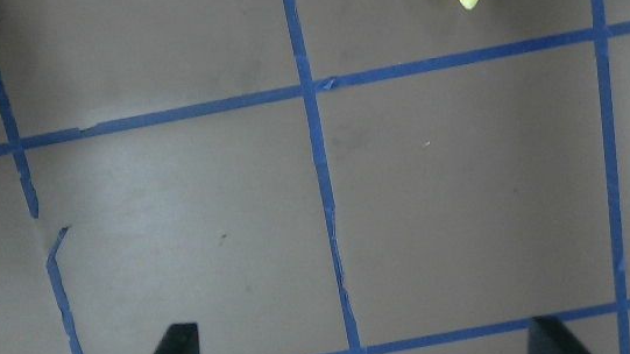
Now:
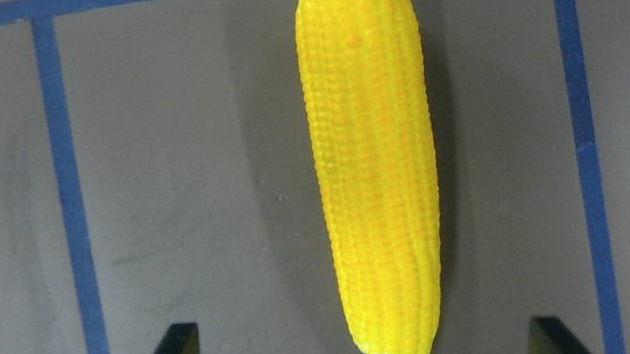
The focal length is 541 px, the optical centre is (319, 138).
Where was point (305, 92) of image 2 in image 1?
out of view
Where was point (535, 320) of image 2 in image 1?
on the gripper
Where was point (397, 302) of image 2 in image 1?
out of view
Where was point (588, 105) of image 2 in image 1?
out of view
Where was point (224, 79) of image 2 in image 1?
out of view
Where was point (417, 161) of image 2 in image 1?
out of view
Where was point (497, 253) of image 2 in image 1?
out of view
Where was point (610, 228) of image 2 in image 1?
out of view
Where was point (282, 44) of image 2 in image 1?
out of view
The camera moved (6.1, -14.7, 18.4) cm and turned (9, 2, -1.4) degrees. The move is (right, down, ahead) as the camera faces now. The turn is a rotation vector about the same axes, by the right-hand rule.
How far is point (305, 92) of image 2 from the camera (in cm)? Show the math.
Match in image 1: out of view, so can't triangulate
Depth ~ 21.2 cm
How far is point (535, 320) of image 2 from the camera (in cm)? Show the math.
Match in image 1: it moves with the camera, so can't triangulate
Depth ~ 14.3 cm
